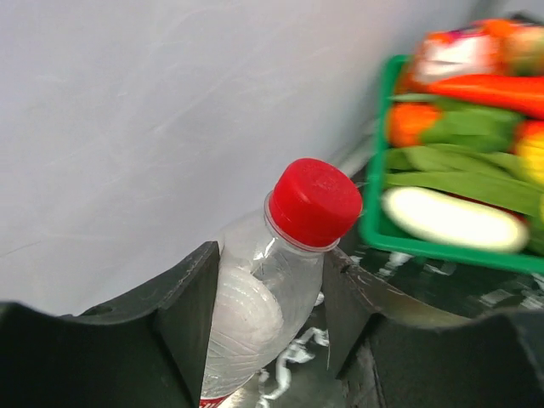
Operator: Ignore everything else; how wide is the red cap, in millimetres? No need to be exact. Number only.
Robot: 29
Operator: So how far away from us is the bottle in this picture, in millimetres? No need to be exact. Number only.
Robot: 129
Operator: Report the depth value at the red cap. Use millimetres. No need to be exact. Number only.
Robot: 109
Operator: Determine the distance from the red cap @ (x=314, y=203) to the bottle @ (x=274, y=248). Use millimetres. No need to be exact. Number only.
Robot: 29
